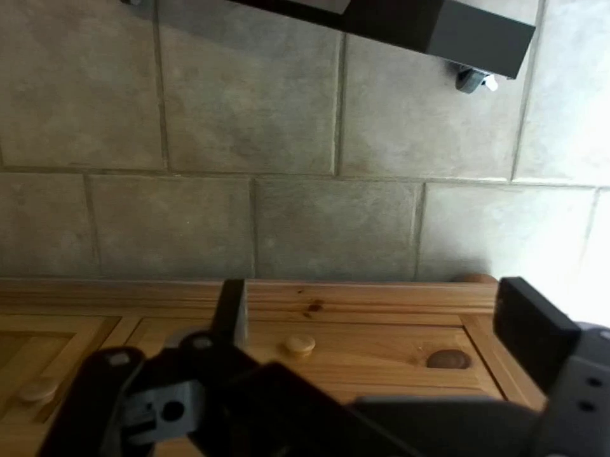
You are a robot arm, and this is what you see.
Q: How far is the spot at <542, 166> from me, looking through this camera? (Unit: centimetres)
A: Roughly 83.4 centimeters.
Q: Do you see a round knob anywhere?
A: Yes.
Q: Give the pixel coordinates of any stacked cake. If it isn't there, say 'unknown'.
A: unknown
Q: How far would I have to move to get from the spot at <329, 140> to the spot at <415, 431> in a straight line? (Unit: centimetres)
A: Roughly 75.4 centimeters.
